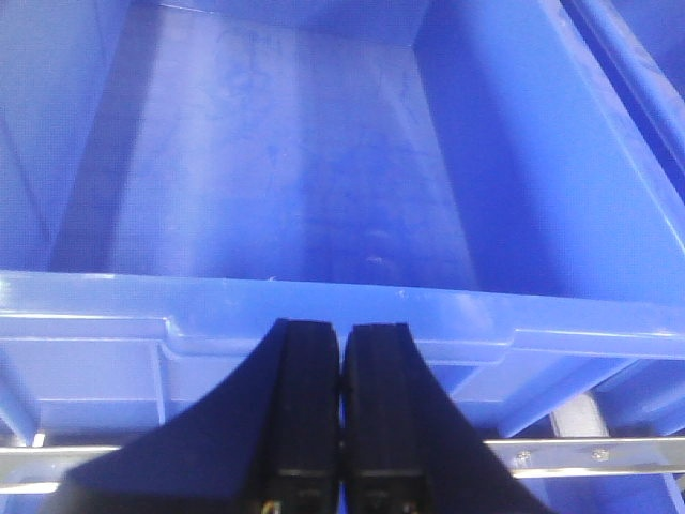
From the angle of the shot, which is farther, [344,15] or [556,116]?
[344,15]

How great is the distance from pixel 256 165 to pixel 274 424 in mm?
380

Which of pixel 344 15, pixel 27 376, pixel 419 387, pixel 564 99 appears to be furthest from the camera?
pixel 344 15

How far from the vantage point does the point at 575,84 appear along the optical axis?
0.326m

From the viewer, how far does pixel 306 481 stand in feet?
0.253

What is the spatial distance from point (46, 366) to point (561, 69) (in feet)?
1.094

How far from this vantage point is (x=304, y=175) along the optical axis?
455mm

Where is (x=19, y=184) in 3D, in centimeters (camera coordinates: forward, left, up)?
(29.8, 17.2, 2.7)

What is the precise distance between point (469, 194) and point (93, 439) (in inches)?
12.89

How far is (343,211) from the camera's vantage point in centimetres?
43.9

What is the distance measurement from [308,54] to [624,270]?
0.406 m

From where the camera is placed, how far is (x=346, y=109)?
52.6 centimetres

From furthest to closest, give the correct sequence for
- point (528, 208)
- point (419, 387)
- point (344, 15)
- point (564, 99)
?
point (344, 15) > point (528, 208) > point (564, 99) > point (419, 387)

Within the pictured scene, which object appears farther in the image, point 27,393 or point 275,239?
point 275,239

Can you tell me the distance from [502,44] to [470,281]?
0.189m

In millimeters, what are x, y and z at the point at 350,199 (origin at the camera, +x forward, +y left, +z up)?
(450, -19, 29)

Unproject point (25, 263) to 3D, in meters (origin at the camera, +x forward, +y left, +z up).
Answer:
(0.314, 0.178, -0.018)

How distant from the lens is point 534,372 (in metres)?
0.255

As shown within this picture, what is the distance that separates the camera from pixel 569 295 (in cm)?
31.2

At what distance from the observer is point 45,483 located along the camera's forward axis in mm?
276

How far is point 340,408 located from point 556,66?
1.066 feet

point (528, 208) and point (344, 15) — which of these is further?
point (344, 15)

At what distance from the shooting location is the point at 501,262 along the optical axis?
15.29 inches
